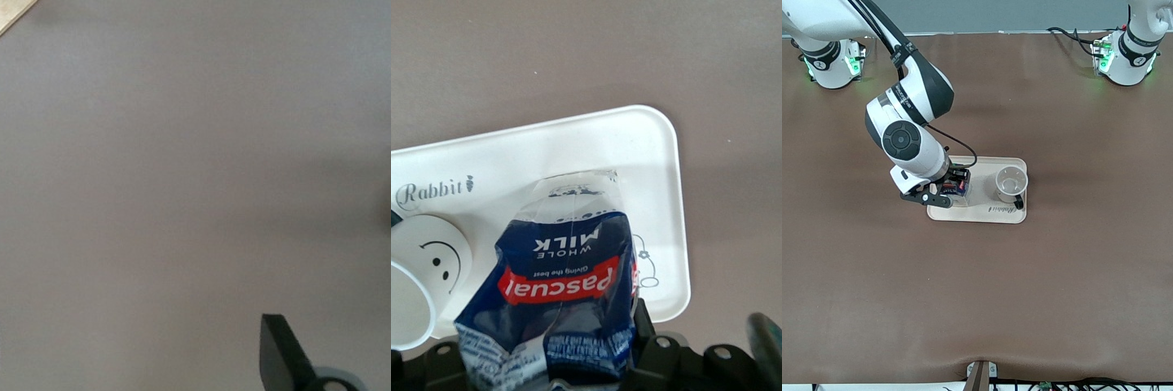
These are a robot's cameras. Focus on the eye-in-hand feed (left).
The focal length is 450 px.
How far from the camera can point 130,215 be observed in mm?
616

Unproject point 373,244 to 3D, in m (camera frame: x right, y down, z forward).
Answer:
(0.241, 0.066, 0.635)

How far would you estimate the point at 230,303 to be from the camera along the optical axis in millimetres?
646

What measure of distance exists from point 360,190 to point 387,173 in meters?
0.04

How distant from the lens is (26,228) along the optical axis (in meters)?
0.61

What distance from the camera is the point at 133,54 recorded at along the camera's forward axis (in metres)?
0.57

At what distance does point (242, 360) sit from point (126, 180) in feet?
1.02

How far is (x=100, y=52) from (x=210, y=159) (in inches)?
8.00

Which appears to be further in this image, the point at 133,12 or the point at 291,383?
the point at 133,12

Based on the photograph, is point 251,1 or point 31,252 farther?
point 31,252

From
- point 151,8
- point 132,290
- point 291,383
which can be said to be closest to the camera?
point 291,383

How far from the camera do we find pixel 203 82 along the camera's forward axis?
1.914 ft

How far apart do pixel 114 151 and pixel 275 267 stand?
0.27 metres

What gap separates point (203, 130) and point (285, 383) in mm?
491

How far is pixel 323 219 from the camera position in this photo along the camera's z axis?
2.052 ft

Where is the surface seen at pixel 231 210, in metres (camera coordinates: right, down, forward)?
(0.048, 0.019, 0.618)

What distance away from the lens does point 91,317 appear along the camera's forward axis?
64.4cm

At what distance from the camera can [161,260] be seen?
0.63 m

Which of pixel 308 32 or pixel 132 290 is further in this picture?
pixel 132 290

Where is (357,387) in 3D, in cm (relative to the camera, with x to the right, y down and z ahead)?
(3.9, 4.6, 11.4)

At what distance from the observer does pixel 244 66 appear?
0.58 metres

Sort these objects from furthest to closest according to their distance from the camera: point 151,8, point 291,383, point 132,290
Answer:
point 132,290, point 151,8, point 291,383

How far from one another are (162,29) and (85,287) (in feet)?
1.23
